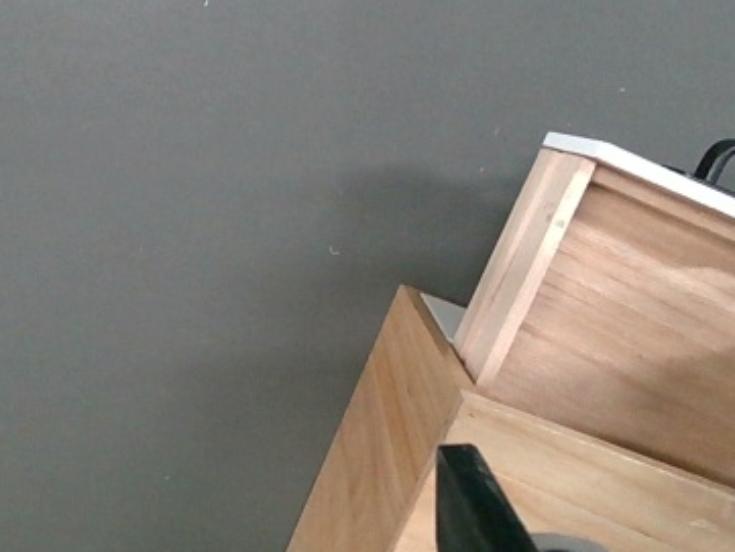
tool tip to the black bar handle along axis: 26 cm
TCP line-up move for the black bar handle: 25 cm right, then 6 cm up
